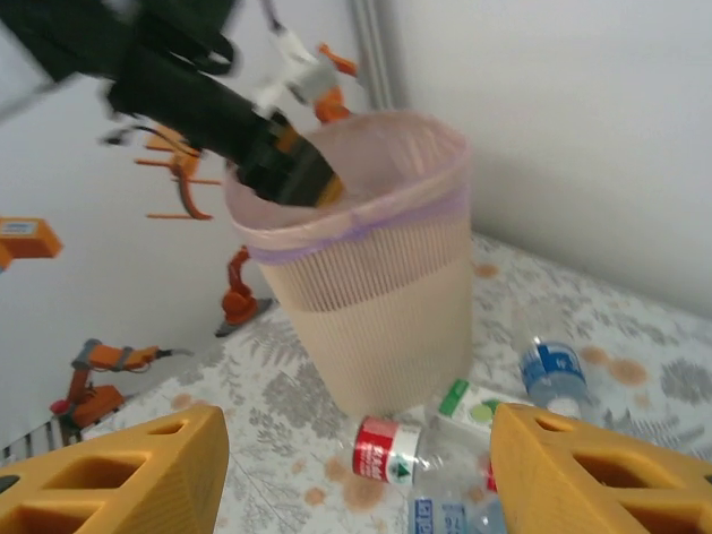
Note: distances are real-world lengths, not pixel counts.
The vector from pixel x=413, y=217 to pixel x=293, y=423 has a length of 33.9 centimeters.
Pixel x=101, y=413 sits 74.1 centimeters from the camera.
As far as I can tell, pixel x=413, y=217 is 39.8 centimeters from the camera.
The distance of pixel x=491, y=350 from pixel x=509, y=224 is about 30.3 centimeters.
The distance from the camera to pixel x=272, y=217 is 48.3 centimeters.
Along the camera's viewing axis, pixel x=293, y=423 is 58.5 centimeters out.
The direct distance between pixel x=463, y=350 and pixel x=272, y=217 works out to 27.7 centimeters.
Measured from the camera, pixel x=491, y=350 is 60.4 centimeters away.
